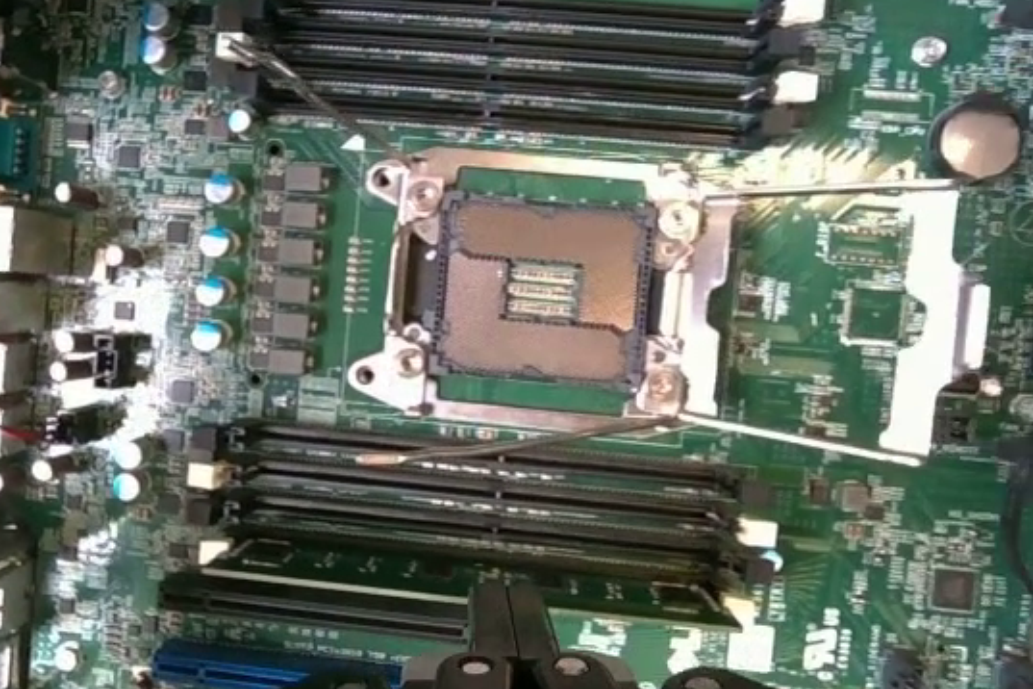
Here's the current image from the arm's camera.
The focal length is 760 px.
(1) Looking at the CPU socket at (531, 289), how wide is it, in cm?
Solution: About 5.8 cm.
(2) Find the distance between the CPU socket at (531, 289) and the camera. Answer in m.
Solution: About 0.213 m.
